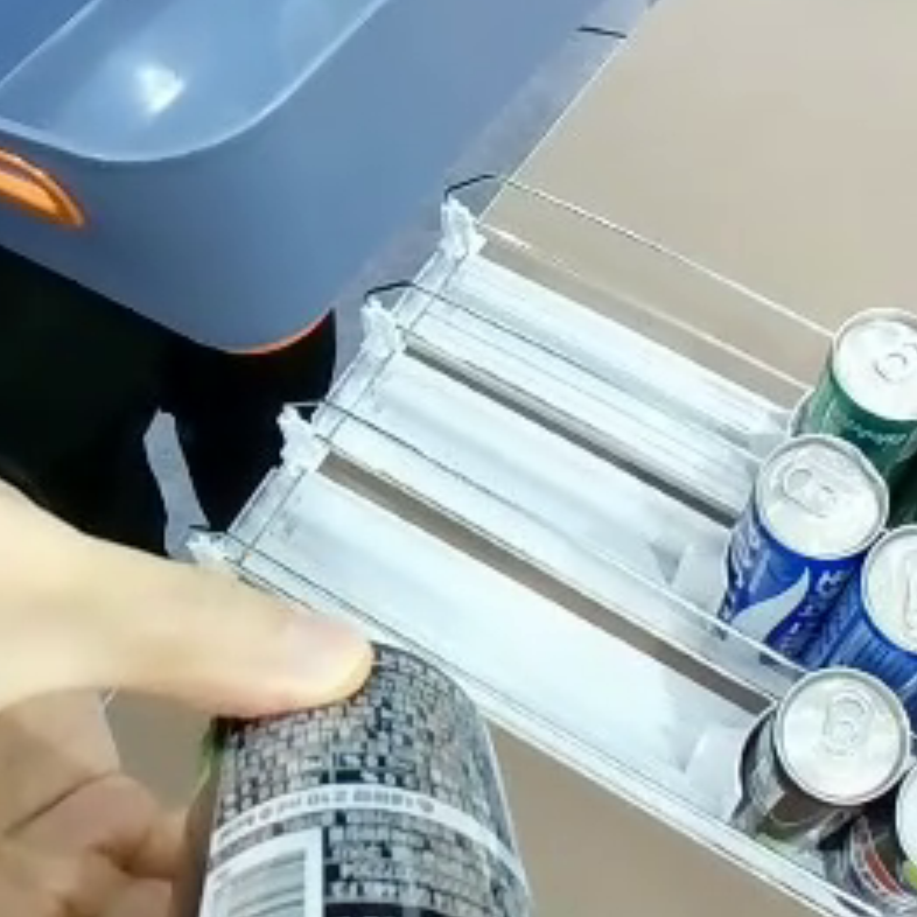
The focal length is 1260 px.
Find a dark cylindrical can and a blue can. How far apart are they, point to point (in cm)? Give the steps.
Dark cylindrical can: pixel (827, 754), depth: about 43.7 cm
Blue can: pixel (813, 519), depth: about 45.1 cm
Offset across the image: about 8.7 cm
Depth offset = 45.1 - 43.7 = 1.4 cm
Straight-line distance = sqrt(offset across the image^2 + depth offset^2) = sqrt(8.7^2 + 1.4^2) = 8.8 cm
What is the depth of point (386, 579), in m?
0.608
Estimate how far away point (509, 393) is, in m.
0.634
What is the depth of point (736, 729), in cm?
56.1
